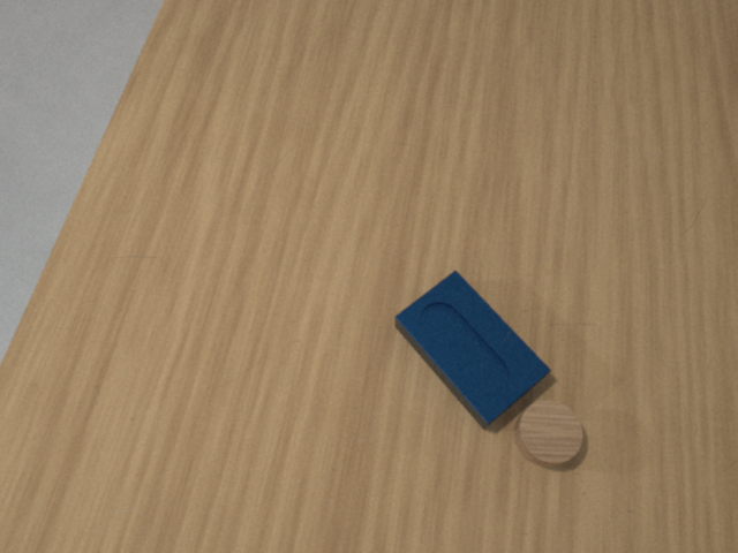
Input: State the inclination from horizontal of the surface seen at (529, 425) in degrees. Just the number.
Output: 0
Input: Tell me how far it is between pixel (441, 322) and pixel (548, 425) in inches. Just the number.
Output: 4
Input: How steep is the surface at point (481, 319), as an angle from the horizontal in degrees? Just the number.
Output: 0
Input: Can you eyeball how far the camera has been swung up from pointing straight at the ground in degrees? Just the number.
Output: 24
